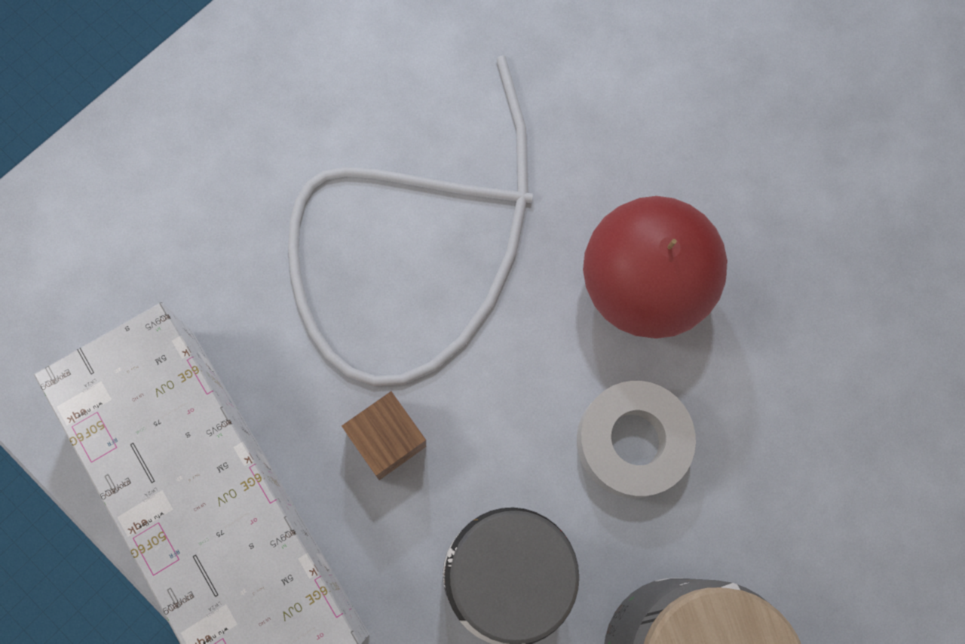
The spot at (272,7) further away than the spot at (629,299)? (yes/no)
Yes
The block at (384,435) further away than the jar at (511,576)? (yes/no)
Yes
The spot at (457,47) further away than the spot at (634,317)? (yes/no)
Yes
The spot at (154,220) further away than the spot at (144,376)? (yes/no)
Yes
Give me the range from the camera to the spot at (234,413).
541 millimetres
Kindly provide the distance between the block at (384,435) and the jar at (511,576).
122 millimetres
